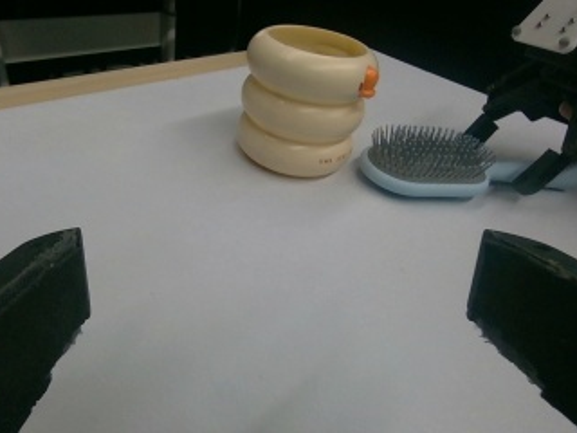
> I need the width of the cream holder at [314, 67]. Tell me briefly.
The cream holder at [314, 67] has a width of 97 mm.
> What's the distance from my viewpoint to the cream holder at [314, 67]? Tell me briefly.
Measured from the camera, the cream holder at [314, 67] is 271 mm away.
